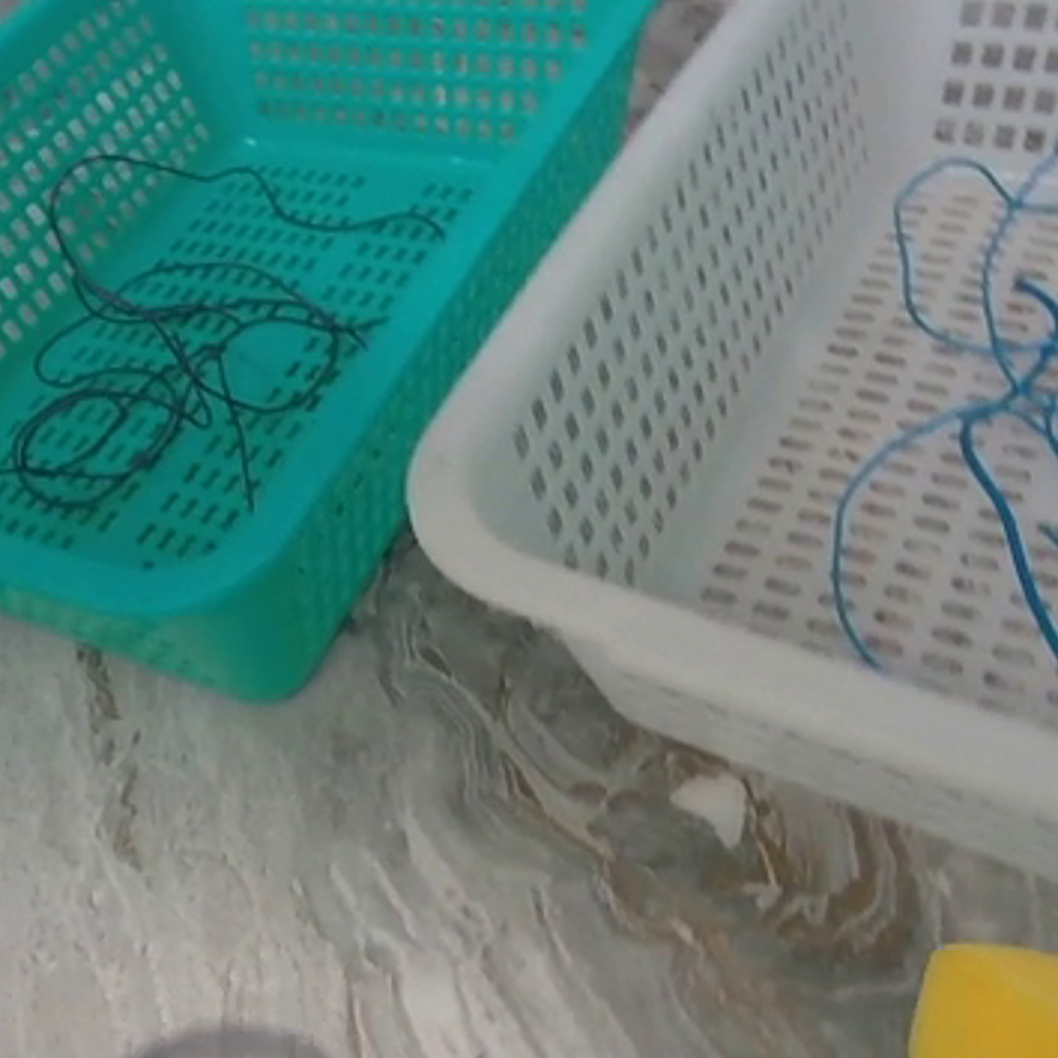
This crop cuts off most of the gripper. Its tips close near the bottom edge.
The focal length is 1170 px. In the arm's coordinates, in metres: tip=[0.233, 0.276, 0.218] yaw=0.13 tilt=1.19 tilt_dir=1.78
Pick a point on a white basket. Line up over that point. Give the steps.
White basket: at (632, 470)
Where the gripper would land: below the picture
Gap right in the picture ≈ 0.045 m
Gap up in the picture ≈ 0.208 m
Picture right, in the arm's axes = (cos(yaw), sin(yaw)) = (cos(0.13), sin(0.13)) = (0.992, 0.130)
Picture up, in the arm's axes = (-sin(yaw), cos(yaw)) = (-0.130, 0.992)
Move = gap right × picture right + gap up × picture up = 0.045 × (0.992, 0.130) + 0.208 × (-0.130, 0.992) = (0.018, 0.212) m
New position = tip + move = (0.233, 0.276) + (0.018, 0.212) = (0.251, 0.488) m
Distance to move = √(0.018² + 0.212²) = 0.213 m
Lined up before moving (within 0.02 m)? 0.213 ≥ 0.02, so no
